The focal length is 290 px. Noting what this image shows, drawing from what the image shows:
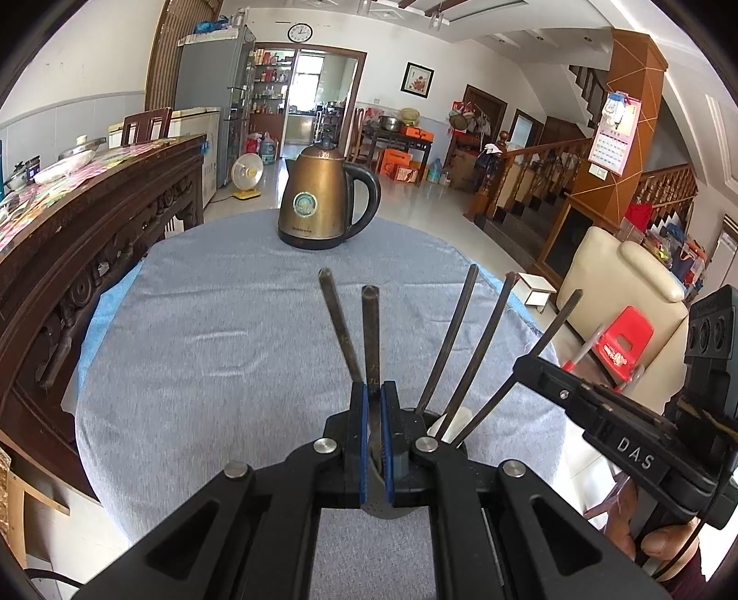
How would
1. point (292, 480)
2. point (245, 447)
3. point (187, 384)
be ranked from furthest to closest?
point (187, 384), point (245, 447), point (292, 480)

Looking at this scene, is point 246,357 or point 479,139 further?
point 479,139

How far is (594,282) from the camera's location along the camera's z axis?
146.9 centimetres

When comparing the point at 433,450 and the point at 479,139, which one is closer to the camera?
the point at 433,450

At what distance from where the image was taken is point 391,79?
3618 millimetres

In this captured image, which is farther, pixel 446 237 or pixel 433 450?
pixel 446 237

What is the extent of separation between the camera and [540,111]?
4.172 meters

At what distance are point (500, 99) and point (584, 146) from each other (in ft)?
7.593

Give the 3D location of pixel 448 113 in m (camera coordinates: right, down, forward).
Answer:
(1.408, -3.342, 4.132)

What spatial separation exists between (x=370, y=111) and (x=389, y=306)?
4.503 meters

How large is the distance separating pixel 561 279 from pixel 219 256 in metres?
2.360

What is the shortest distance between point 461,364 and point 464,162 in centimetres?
505.5

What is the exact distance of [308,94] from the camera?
3.791m

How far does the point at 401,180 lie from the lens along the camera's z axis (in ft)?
13.621

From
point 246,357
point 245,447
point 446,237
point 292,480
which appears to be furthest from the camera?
point 446,237

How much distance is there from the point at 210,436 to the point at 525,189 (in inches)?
150.06

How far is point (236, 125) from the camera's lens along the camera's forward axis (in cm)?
247.4

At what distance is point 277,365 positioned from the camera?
34.8 centimetres

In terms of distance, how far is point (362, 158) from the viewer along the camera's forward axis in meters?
4.235

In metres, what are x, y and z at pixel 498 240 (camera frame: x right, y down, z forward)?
(1.406, -0.658, 2.832)

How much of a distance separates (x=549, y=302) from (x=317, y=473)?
2441 millimetres

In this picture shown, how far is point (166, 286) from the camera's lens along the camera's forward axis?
16.22 inches

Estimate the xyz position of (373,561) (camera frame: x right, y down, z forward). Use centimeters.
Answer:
(0.4, 24.1, 18.0)
